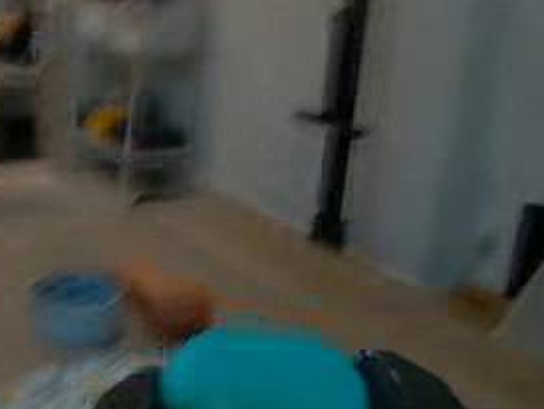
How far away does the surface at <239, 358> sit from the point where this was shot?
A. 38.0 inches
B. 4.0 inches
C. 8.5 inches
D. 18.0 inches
B
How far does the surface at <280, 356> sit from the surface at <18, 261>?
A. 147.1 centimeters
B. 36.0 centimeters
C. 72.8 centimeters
C
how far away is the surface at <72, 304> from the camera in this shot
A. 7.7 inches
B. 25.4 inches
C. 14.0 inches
B
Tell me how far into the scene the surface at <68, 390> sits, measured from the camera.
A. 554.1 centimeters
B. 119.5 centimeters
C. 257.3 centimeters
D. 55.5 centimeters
D
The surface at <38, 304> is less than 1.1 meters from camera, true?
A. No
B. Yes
B
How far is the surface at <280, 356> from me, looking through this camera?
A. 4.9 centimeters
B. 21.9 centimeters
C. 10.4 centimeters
C
